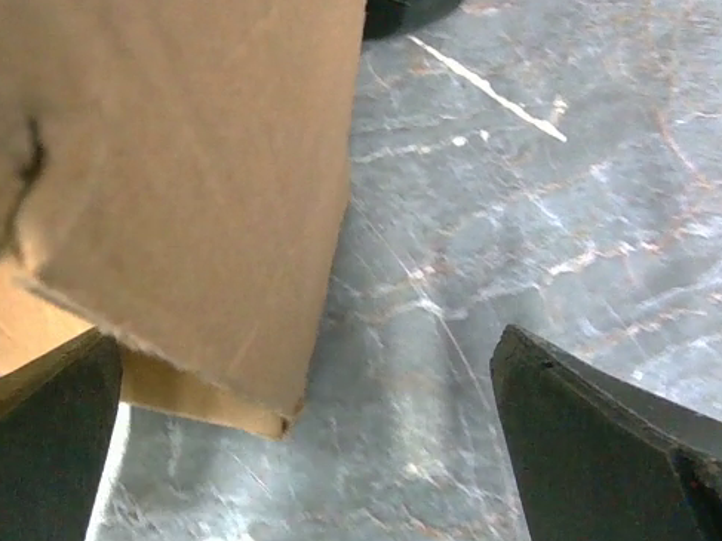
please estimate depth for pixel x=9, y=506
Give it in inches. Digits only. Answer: 3.6
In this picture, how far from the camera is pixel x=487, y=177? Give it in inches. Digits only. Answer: 6.7
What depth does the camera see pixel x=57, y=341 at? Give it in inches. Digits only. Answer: 6.2
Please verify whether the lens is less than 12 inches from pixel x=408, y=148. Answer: Yes.
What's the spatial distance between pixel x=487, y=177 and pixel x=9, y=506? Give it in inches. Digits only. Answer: 5.2
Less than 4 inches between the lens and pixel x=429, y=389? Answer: No.
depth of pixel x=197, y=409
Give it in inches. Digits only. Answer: 6.2
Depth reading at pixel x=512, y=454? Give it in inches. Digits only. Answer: 5.4
